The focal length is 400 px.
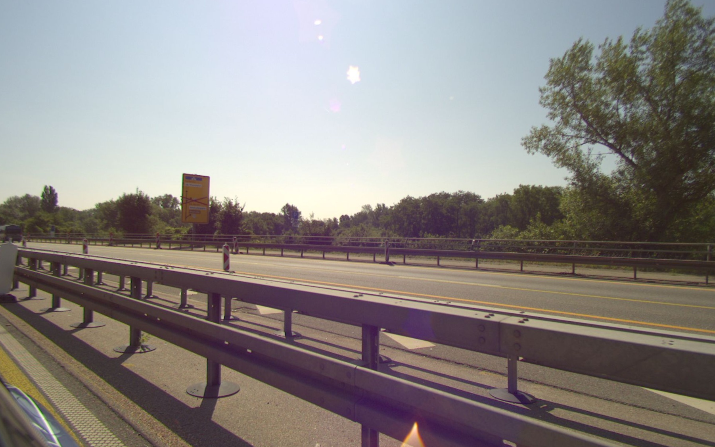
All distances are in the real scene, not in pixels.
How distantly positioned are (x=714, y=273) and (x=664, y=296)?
690cm

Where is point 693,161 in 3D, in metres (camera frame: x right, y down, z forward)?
(14.59, -2.64, 17.24)

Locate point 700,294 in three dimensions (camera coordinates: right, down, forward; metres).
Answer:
(9.61, 1.93, 11.14)

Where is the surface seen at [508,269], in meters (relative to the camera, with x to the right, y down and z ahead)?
(6.64, 1.97, 17.38)

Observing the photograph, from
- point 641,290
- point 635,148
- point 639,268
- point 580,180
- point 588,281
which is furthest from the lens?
point 580,180

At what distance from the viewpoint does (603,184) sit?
20.2m

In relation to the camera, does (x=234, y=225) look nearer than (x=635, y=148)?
No

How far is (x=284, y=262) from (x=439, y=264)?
8.21 metres

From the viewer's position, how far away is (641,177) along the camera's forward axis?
18643 mm

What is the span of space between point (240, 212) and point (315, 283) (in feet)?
97.9

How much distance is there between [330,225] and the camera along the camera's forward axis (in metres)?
33.4

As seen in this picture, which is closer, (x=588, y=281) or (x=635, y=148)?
(x=588, y=281)

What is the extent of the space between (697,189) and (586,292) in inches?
467

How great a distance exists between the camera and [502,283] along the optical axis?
13.3 meters

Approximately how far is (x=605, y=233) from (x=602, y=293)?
945 cm

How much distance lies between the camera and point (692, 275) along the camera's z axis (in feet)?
49.0

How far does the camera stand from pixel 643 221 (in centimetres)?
1898

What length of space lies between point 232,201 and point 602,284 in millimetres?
35397

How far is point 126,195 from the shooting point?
52094mm

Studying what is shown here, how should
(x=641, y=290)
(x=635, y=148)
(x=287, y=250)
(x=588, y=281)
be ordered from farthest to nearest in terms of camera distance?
1. (x=287, y=250)
2. (x=635, y=148)
3. (x=588, y=281)
4. (x=641, y=290)

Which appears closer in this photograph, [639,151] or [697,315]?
[697,315]

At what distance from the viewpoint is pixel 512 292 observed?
11589mm

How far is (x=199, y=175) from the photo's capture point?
42947mm
